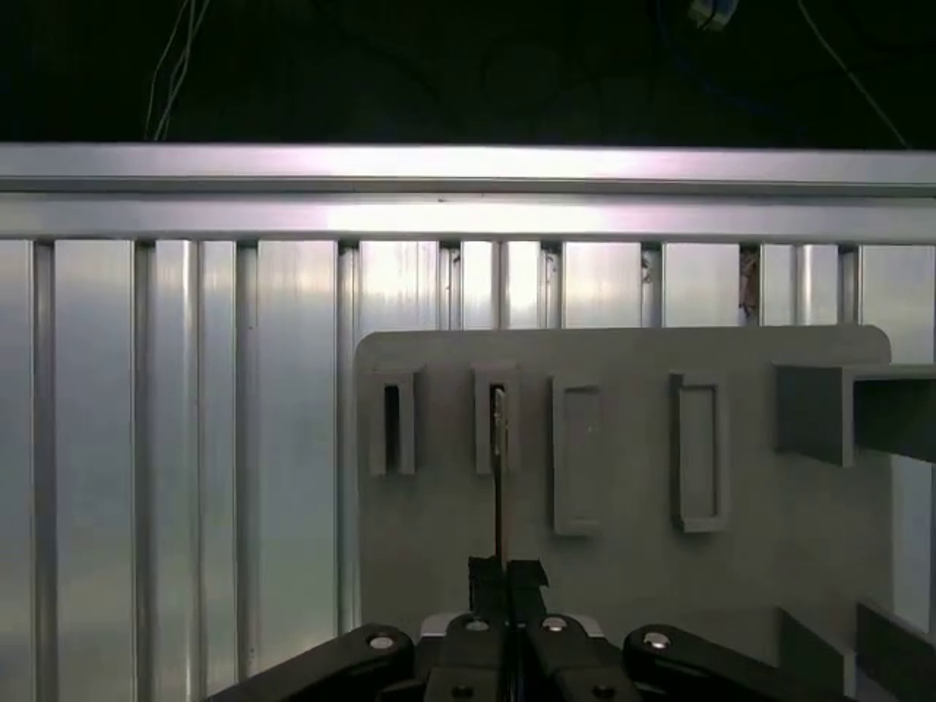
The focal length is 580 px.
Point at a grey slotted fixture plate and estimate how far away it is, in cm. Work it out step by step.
Position in the image: (661, 511)
Opposite edges: (360, 499), (889, 492)
Size in the image = sqrt((889 - 360)^2 + (499 - 492)^2) = 529 px
Actual size: about 20.6 cm
Distance from the camera = focal length * actual size / size in the image = 580 * 20.6 / 529 = 22.6 cm
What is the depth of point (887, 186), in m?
0.229
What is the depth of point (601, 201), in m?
0.228
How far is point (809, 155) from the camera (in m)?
0.228
